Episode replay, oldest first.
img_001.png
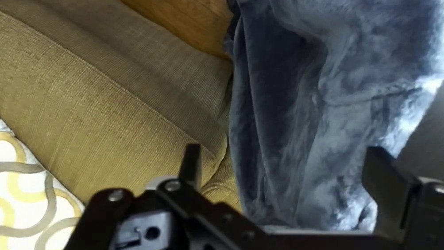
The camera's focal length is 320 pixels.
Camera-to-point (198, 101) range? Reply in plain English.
The depth of point (198, 101) is 32.4 inches.
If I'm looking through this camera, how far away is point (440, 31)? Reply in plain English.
The estimated depth of point (440, 31) from the camera is 6.1 inches.
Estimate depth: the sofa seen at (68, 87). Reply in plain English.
As far as I can tell, the sofa seen at (68, 87) is 24.3 inches from the camera.
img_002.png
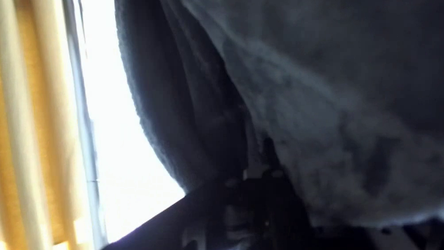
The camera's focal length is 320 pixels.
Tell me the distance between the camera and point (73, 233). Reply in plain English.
Along the camera's viewing axis, point (73, 233) is 39.8 inches out.
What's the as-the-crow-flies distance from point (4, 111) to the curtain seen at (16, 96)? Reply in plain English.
Between point (4, 111) and the curtain seen at (16, 96), the distance is 2.8 inches.
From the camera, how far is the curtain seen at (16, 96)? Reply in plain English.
The curtain seen at (16, 96) is at a depth of 36.3 inches.
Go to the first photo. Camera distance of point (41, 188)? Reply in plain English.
Measured from the camera, point (41, 188) is 27.6 inches away.
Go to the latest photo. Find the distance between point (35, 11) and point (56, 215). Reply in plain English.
Point (35, 11) and point (56, 215) are 25.4 inches apart.
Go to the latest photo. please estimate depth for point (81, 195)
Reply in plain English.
The scene depth at point (81, 195) is 40.4 inches.
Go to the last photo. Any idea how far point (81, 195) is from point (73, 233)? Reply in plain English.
The segment joining point (81, 195) and point (73, 233) has a length of 4.7 inches.
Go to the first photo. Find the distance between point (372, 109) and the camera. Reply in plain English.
Relative to the camera, point (372, 109) sits at a depth of 7.3 inches.
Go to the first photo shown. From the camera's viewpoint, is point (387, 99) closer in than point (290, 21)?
Yes.
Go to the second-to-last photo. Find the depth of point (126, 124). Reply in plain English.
The camera's distance to point (126, 124) comes out to 25.6 inches.
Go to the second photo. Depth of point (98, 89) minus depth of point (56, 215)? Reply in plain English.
How much farther point (98, 89) is than point (56, 215) from the camera: 11.2 inches.
